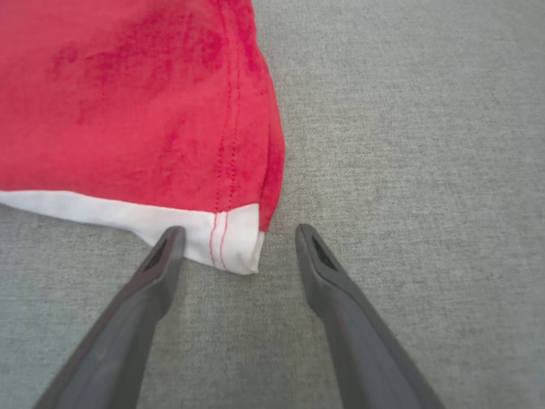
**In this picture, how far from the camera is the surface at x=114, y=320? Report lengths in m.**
0.065 metres.

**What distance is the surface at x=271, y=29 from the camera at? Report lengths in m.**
0.168 metres.

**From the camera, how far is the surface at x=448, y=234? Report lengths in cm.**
10.9 centimetres.

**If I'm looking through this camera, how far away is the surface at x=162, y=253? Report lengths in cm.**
9.3 centimetres.

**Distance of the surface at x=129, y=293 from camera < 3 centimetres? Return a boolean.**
False

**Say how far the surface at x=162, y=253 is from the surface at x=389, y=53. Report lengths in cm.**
15.5 centimetres.

